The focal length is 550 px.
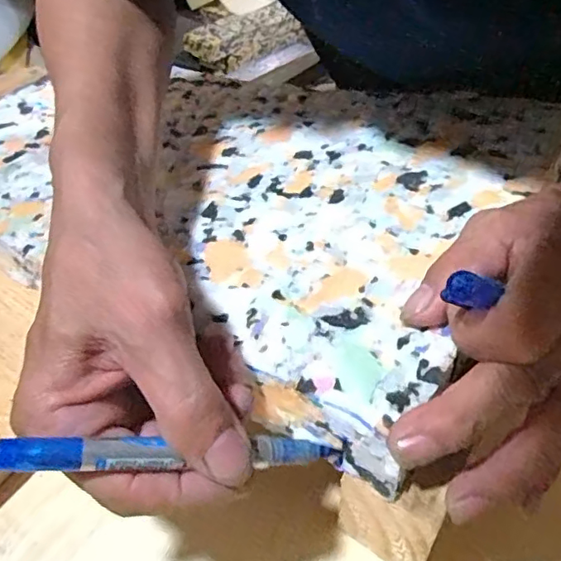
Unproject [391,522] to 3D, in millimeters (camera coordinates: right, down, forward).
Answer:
(43, 95, 229)

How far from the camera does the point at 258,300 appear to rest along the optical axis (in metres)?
0.261

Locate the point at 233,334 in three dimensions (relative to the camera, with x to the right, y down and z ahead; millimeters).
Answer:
(-21, 24, 247)

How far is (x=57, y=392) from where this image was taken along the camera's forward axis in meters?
0.184

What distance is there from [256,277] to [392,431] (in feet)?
0.329

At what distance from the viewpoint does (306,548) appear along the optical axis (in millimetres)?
265

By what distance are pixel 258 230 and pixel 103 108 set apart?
103 millimetres

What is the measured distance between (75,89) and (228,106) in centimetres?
19.0

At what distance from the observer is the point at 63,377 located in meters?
0.186

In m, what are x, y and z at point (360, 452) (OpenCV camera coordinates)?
(0.030, 0.065, 0.218)

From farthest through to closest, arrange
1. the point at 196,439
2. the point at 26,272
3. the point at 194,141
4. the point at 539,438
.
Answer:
1. the point at 194,141
2. the point at 26,272
3. the point at 539,438
4. the point at 196,439

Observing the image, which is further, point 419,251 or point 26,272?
point 26,272

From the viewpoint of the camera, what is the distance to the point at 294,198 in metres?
0.315

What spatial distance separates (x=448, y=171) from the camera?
1.018ft

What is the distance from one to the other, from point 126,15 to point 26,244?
0.146 metres

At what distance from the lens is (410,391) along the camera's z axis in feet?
0.711

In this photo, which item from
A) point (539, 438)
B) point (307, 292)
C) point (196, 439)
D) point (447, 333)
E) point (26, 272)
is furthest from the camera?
point (26, 272)

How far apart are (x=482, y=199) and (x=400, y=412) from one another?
13.4 cm

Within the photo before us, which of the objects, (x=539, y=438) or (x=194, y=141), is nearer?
(x=539, y=438)

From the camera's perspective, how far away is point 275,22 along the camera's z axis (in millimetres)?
1708

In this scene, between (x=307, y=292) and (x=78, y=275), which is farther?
(x=307, y=292)

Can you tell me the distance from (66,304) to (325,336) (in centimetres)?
10.7

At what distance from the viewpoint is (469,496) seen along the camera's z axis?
21.3 centimetres
